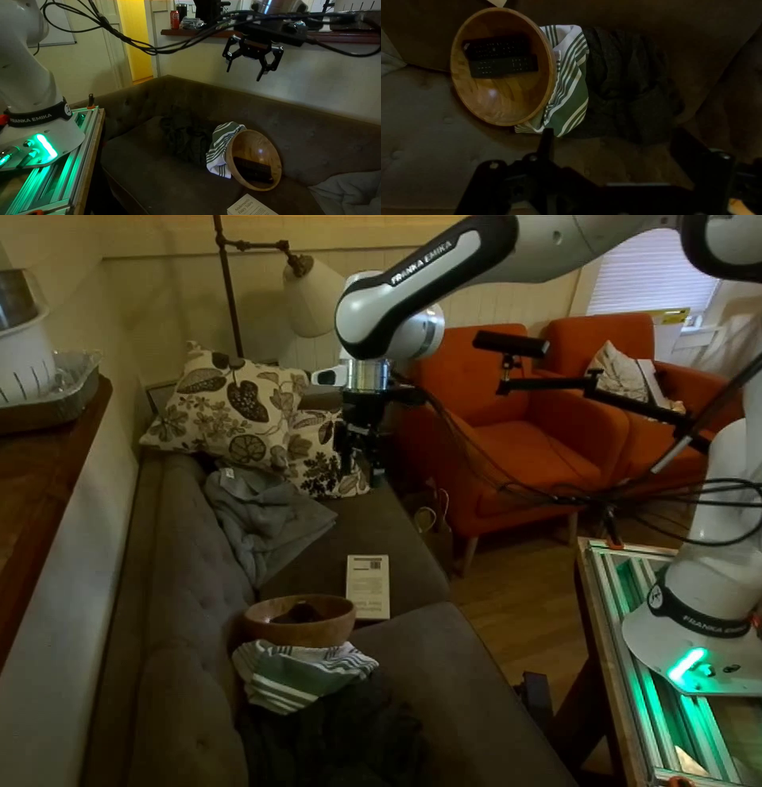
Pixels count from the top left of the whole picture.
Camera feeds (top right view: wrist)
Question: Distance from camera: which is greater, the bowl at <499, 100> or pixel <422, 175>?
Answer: bowl at <499, 100>

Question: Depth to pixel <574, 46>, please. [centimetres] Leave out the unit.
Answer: 55.9

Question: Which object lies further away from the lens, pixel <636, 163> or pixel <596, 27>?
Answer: pixel <636, 163>

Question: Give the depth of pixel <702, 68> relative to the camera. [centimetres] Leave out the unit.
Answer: 76.5

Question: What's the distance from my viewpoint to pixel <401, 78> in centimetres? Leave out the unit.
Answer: 55.5

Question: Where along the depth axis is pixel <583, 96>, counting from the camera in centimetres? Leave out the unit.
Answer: 59.5

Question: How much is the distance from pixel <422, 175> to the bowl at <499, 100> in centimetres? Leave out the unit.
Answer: 25.2

